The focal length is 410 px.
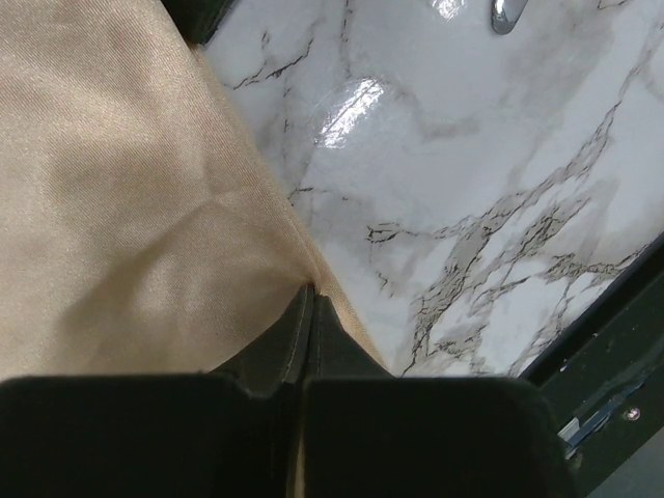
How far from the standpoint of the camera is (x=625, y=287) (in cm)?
21.7

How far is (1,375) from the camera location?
138 millimetres

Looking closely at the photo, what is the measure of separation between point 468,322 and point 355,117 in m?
0.109

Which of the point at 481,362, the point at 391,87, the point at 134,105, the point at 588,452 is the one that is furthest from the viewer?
the point at 588,452

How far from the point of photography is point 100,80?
4.40 inches

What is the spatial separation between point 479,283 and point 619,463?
21.1 cm

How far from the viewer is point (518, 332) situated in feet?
0.667

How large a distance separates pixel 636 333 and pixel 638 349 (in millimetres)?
13

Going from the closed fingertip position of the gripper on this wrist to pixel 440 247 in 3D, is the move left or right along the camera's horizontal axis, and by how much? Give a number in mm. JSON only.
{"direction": "right", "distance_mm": 50}

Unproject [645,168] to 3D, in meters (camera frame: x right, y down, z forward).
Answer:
(0.145, -0.040, 0.187)

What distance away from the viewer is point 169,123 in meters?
0.121

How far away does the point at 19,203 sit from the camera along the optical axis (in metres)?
0.119

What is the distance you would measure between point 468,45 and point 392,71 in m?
0.030

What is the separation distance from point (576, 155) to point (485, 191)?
4.6 centimetres

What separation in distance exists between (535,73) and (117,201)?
0.155 meters

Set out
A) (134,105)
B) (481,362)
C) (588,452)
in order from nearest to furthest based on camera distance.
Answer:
(134,105) → (481,362) → (588,452)

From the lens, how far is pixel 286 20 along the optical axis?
0.396 ft

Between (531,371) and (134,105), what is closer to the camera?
(134,105)

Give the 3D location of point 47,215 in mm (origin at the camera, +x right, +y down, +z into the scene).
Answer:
(-87, -12, 122)

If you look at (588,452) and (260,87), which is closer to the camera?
(260,87)

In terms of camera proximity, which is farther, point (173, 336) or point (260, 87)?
point (173, 336)

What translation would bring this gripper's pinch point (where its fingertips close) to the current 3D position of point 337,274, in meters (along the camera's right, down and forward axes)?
(0.008, -0.011, 0.010)

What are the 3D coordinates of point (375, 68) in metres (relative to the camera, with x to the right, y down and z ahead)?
(0.013, -0.061, 0.134)

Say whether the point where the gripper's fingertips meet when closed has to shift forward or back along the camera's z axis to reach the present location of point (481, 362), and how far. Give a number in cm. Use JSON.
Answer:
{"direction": "forward", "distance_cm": 5.5}

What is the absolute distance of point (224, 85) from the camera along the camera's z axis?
12.2cm

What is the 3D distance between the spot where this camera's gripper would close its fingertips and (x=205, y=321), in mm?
42

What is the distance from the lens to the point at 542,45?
0.487 feet
